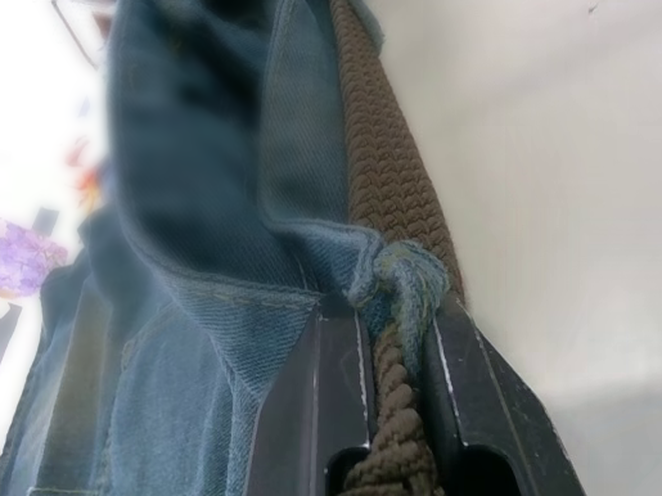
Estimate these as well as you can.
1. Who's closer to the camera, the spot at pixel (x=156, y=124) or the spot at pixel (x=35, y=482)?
The spot at pixel (x=156, y=124).
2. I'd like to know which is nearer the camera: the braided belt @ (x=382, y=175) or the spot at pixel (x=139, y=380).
The braided belt @ (x=382, y=175).
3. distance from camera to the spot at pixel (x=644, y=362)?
~9.6 centimeters.
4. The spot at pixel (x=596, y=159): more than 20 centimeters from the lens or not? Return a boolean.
False
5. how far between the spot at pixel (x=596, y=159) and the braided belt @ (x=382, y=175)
~5.1 centimeters.
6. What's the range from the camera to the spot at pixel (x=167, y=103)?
~13.7 centimeters.
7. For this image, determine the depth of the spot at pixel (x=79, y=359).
~28.9 centimeters.
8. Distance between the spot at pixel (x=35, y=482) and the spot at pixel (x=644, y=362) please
~29.6 centimeters.
